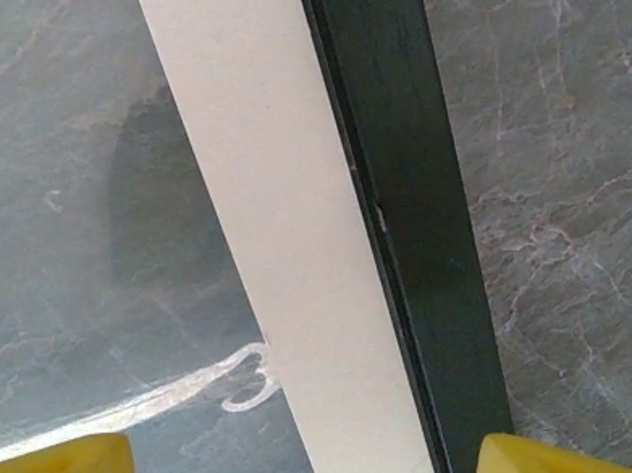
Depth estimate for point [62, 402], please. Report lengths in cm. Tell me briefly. Point [62, 402] sits 13.5 centimeters from the camera.
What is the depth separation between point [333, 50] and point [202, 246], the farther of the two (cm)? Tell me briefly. Along the optical axis, point [202, 246] is offset behind point [333, 50] by 2.4 centimeters.
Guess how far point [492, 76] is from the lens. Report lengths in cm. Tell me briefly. From the viewpoint of this photo, point [492, 76] is 11.8 centimeters away.
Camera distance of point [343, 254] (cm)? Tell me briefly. From where the picture was taken, point [343, 254] is about 12.4 centimeters away.
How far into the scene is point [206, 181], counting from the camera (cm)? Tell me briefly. Point [206, 181] is at a depth of 11.7 centimeters.
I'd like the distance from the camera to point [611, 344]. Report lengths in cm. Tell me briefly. In camera coordinates, point [611, 344] has a depth of 14.3 centimeters.
